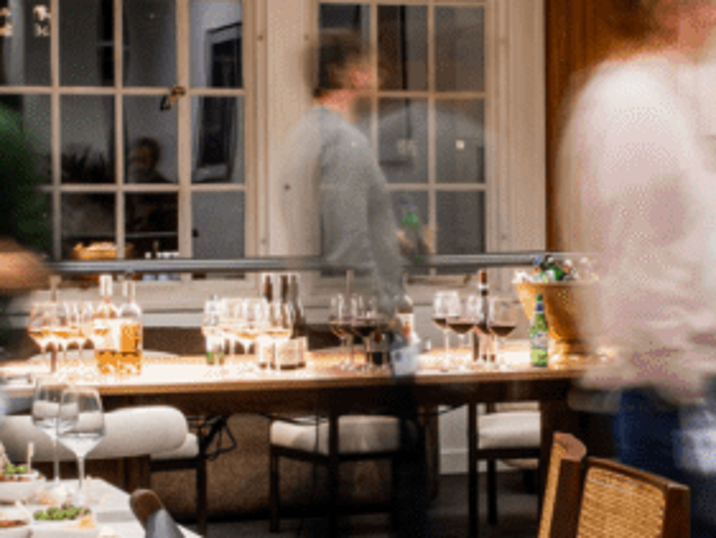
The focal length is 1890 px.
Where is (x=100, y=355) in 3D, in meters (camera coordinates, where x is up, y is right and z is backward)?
(-0.25, -0.75, -5.48)

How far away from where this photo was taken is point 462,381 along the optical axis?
5357 millimetres

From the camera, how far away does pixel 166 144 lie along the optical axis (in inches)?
328

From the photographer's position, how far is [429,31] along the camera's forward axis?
862 cm

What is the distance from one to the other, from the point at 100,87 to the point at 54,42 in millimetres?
279

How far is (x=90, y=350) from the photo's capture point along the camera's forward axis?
5781 mm

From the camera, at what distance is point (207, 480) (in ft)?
22.3

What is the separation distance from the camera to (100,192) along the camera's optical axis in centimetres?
825

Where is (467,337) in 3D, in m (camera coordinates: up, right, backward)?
(-0.22, 0.34, -5.95)

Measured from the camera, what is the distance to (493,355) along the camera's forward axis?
576cm

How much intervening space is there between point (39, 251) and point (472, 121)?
5.01 meters

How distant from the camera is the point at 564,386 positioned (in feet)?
18.2

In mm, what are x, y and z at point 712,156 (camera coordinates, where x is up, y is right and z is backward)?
(210, 661, -3534)

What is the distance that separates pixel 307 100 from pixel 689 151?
4.88m

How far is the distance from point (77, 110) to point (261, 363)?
296 cm

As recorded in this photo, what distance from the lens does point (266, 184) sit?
8318 millimetres

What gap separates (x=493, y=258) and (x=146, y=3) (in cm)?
230
